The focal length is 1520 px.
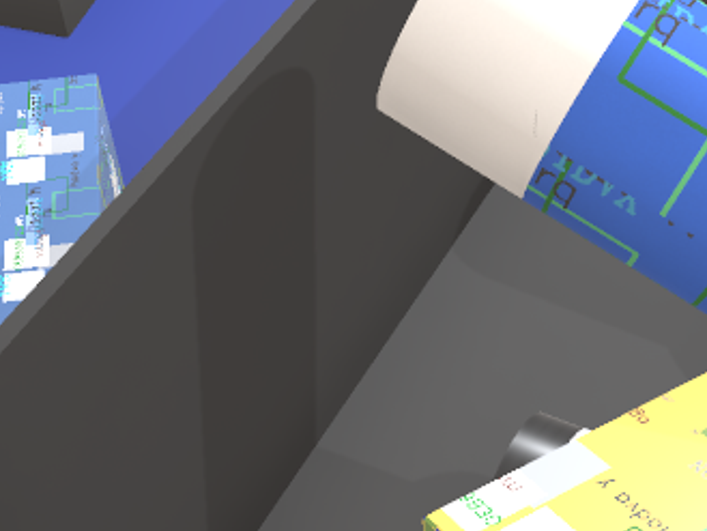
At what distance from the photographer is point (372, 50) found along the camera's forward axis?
459mm

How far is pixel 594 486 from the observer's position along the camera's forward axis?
13.63 inches

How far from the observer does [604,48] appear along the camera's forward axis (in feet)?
1.064

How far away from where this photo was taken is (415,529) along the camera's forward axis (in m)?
0.494

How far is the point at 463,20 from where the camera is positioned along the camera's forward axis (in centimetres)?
32.9

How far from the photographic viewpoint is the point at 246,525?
0.488m

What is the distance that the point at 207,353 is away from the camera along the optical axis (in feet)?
1.394
